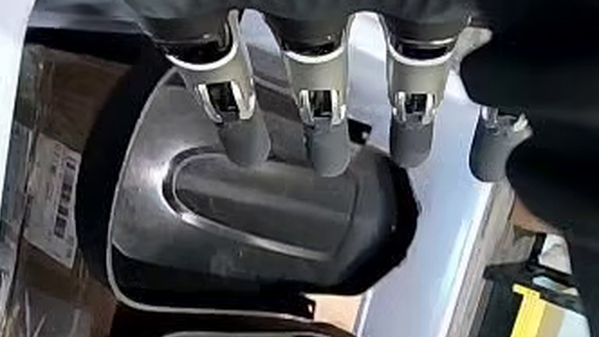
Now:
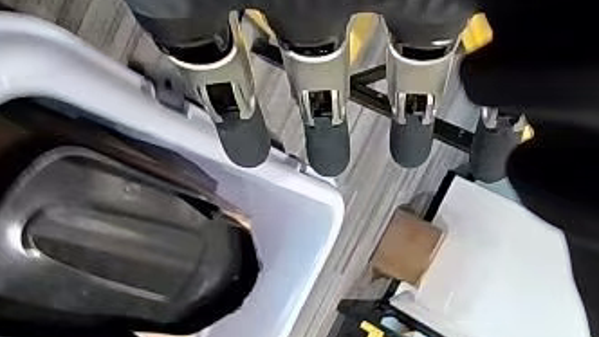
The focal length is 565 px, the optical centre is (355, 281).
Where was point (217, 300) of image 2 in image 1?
[378, 255]
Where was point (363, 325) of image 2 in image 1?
[515, 288]
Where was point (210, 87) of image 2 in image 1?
on the gripper
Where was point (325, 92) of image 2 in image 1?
on the gripper
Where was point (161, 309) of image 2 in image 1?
[323, 268]
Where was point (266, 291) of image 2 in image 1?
[428, 238]
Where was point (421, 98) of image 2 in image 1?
on the gripper
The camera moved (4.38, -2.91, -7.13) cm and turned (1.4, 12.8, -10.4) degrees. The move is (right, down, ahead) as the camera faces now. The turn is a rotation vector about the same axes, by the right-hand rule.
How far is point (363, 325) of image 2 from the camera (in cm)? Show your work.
In image 1: (515, 288)
Lens distortion: small
Without the rotation = (515, 288) rotated by (-1.4, -12.8, 10.4) degrees = (381, 318)
Disparity in x = 381 − 363 = 18 px
Pixels from centre = 381 − 355 = 26 px
Depth = (focal length × move right − pixels from centre × move ahead) / disparity = (565 × 4.38 − 26 × (-7.13)) / 18 = (2474.7 − (-185.38)) / 18 = 2660.08 / 18 = 147.8 cm
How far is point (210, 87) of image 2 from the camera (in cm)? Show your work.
In image 1: it moves with the camera, so can't triangulate
Depth by eye ≈ 14.3 cm
